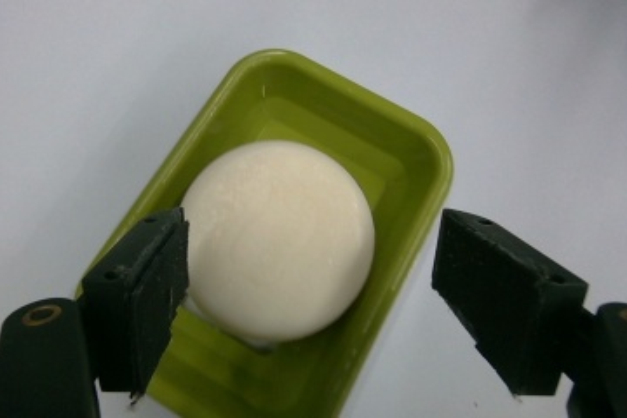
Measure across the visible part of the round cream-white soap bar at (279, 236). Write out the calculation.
Actual size ~ 6.6 cm
Endpoints: (272, 142), (288, 338)
Size in the image = sqrt((288 - 272)**2 + (338 - 142)**2) = 197 px
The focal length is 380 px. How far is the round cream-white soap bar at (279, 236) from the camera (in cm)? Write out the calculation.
Distance from the camera = focal length * actual size / size in the image = 380 * 6.6 / 197 = 12.7 cm
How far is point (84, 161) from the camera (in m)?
0.171
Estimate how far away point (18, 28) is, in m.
0.189
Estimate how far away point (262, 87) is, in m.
0.159
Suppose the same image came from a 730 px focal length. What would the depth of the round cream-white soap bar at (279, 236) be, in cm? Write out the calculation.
Distance from the camera = focal length * actual size / size in the image = 730 * 6.6 / 197 = 24.5 cm
